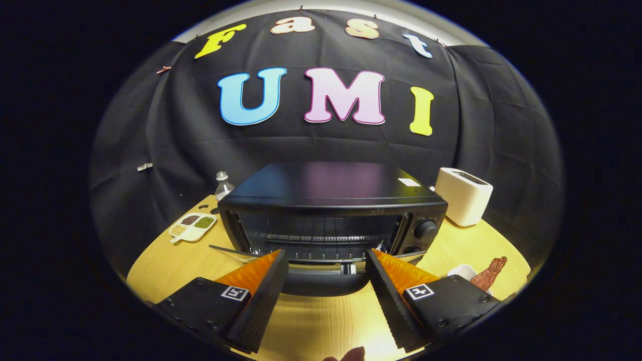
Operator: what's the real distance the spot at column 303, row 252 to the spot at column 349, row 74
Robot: 77.2 cm.
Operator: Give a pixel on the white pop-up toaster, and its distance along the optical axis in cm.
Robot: column 464, row 196, 38.0 cm
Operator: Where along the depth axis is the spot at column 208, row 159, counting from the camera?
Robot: 61.3 cm.
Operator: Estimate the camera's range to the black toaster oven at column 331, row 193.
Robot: 22.1 cm.
